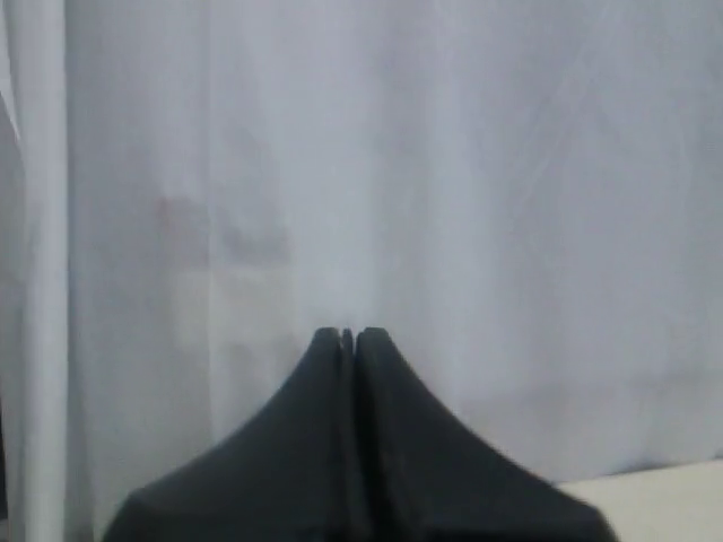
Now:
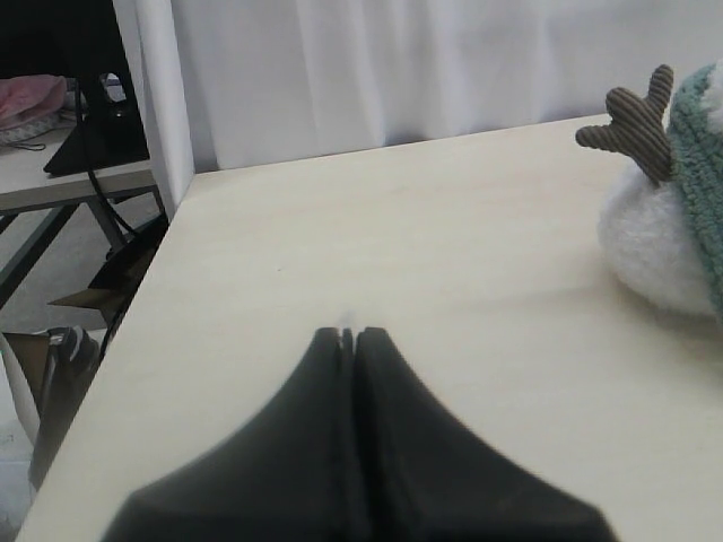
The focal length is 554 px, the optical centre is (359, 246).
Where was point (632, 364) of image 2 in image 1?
out of view
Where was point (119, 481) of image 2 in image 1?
out of view
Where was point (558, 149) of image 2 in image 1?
out of view
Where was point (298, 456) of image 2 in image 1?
on the gripper
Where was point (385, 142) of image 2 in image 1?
hidden
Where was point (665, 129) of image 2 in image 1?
out of view
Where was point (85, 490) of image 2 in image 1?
out of view
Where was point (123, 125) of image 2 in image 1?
out of view
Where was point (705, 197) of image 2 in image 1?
out of view
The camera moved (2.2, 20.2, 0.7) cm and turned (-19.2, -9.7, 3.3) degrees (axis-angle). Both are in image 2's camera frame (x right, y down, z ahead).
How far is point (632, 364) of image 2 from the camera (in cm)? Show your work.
Same point in image 1: out of view, so can't triangulate
Depth by eye ≈ 34.1 cm
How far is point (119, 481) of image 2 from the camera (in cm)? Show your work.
Same point in image 1: out of view, so can't triangulate
Depth by eye ≈ 32.9 cm
